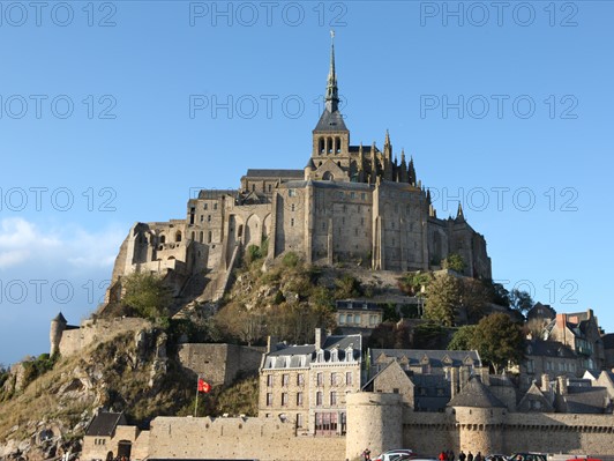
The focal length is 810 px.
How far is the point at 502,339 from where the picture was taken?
202 feet

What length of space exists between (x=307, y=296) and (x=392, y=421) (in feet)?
96.7

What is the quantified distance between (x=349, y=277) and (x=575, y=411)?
101 feet

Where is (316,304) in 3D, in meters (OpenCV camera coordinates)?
(0.89, 6.73, 73.94)

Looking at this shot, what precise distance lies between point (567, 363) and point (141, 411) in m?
34.8

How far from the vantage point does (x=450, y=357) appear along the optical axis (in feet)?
185

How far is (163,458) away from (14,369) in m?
25.8

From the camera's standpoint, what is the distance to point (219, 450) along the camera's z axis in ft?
172

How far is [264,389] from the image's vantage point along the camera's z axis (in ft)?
184

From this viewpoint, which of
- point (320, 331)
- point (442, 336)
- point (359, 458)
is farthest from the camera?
point (442, 336)

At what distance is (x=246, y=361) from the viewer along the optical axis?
204 ft

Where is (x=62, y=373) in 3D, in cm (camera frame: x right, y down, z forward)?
(-1951, 1144, 6483)

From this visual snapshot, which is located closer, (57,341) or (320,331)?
(320,331)

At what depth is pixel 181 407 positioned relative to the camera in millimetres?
59916

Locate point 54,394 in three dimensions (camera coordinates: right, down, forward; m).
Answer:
(-19.52, 12.69, 62.79)

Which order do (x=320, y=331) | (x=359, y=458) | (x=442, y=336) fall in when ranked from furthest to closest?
(x=442, y=336)
(x=320, y=331)
(x=359, y=458)

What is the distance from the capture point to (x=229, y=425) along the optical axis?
52.9 metres

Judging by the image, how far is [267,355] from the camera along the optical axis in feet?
189

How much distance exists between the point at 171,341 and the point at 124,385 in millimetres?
5111

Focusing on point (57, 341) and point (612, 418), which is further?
point (57, 341)

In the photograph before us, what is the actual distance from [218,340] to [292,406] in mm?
13430

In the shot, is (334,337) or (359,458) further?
(334,337)

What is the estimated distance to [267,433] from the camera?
5192 centimetres
